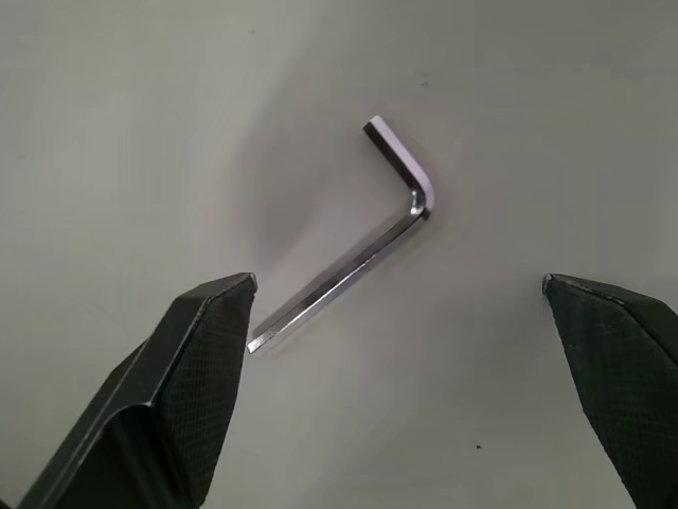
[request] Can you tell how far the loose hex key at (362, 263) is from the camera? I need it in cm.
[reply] 11.6
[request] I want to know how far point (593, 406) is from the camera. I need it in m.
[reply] 0.082
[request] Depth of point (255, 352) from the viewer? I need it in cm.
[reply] 12.8
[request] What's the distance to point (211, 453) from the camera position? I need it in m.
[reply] 0.072
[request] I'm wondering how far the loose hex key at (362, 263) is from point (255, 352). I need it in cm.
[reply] 4.4
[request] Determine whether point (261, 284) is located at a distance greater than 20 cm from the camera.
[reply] nope
